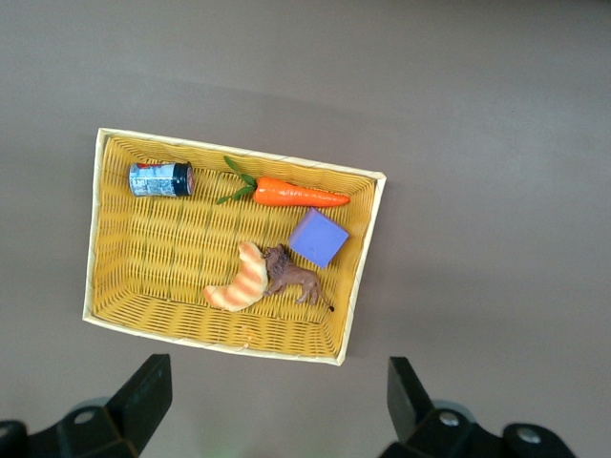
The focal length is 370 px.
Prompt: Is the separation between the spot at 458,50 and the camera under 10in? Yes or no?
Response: No

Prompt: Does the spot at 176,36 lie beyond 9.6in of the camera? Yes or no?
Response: Yes

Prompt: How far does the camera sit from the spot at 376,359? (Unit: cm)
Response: 61.9

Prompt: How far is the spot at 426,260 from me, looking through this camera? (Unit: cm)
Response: 59.2

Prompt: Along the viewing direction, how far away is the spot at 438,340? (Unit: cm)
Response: 61.5

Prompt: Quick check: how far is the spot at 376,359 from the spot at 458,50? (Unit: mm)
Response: 501

